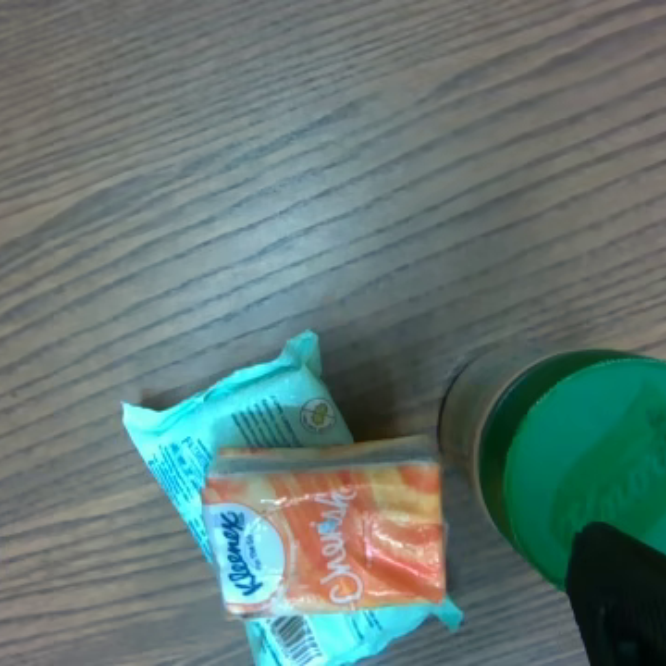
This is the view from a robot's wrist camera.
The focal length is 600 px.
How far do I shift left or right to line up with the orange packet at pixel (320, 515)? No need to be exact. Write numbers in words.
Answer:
right one centimetre
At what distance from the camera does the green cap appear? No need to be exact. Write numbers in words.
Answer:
fifteen centimetres
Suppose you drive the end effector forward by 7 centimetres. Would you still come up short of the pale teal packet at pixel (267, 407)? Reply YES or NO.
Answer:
YES
